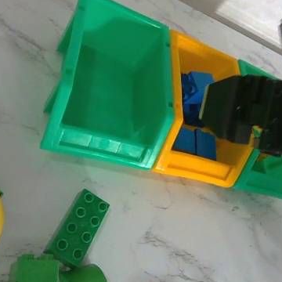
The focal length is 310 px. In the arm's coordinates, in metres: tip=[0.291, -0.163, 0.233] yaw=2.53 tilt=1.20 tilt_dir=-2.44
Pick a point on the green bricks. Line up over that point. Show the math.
Green bricks: at (77, 227)
Going straight down, the gripper lands at: (18, 268)
Offset right in the picture ~ 0.043 m
Offset up in the picture ~ 0.038 m
Picture right, in the arm's axes = (cos(yaw), sin(yaw)) = (cos(2.53), sin(2.53)) = (-0.819, 0.574)
Picture up, in the arm's axes = (-sin(yaw), cos(yaw)) = (-0.574, -0.819)
Move = offset right * picture right + offset up * picture up = 0.043 * (-0.819, 0.574) + 0.038 * (-0.574, -0.819) = (-0.057, -0.006) m
New position = tip + move = (0.291, -0.163) + (-0.057, -0.006) = (0.234, -0.169) m
Length of the move = sqrt((-0.057)**2 + (-0.006)**2) = 0.057 m
Lined up before moving (within 0.02 m)? 0.057 >= 0.02, so no
